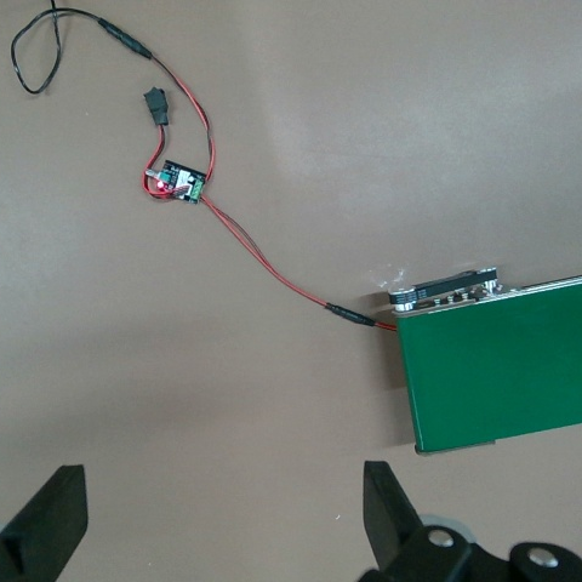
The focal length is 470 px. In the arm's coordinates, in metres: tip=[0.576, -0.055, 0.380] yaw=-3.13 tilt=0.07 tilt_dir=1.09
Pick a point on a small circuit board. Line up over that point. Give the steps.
Small circuit board: at (182, 181)
Where the gripper would land: (259, 300)
Offset right in the image ≈ -0.082 m
Offset up in the image ≈ 0.137 m
Image right, in the arm's axes = (cos(yaw), sin(yaw)) = (cos(-3.13), sin(-3.13)) = (-1.000, -0.012)
Image up, in the arm's axes = (-sin(yaw), cos(yaw)) = (0.012, -1.000)
Move = offset right × image right + offset up × image up = -0.082 × (-1.000, -0.012) + 0.137 × (0.012, -1.000) = (0.084, -0.136) m
Target = tip + move = (0.576, -0.055) + (0.084, -0.136) = (0.660, -0.191) m
Length of the move = √(0.084² + (-0.136)²) = 0.160 m
Lined up before the move (within 0.02 m)? 0.160 ≥ 0.02, so no
